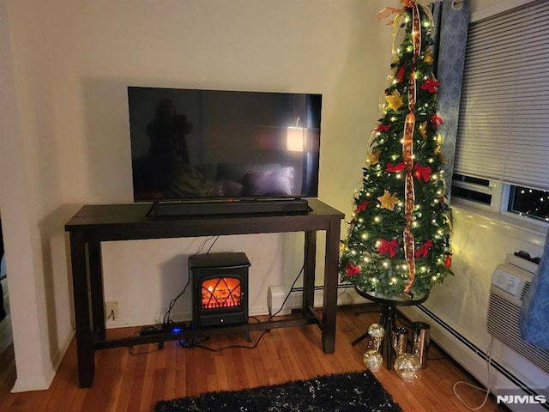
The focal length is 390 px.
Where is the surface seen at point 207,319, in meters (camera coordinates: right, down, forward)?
(-0.43, 0.72, 2.49)

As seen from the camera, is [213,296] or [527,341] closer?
[527,341]

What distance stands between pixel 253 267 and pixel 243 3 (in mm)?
1778

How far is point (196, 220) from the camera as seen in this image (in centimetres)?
209

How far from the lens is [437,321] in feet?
8.48

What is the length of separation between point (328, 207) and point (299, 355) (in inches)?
37.0

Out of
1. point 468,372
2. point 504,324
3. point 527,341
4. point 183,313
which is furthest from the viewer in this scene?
point 183,313

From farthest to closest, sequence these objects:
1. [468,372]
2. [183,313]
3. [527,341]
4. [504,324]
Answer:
[183,313] > [468,372] > [504,324] > [527,341]

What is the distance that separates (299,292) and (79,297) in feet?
5.03

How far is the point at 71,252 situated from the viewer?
1.97 meters

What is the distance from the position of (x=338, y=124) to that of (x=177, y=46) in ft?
3.95

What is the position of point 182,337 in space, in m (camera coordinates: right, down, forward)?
(-0.53, 0.76, 2.27)

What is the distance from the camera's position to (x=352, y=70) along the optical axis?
9.15 ft

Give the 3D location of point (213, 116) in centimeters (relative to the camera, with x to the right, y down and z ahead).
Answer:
(-35, -50, 221)

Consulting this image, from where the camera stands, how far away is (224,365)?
2.33 meters

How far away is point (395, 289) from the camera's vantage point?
2.27m

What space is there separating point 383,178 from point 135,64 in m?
1.66

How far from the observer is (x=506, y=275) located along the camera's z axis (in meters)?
1.89

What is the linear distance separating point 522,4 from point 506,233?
1140mm

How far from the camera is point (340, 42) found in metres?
2.72

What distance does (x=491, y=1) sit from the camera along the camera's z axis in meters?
2.11

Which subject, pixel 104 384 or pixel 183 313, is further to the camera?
pixel 183 313

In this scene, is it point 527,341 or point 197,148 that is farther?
point 197,148
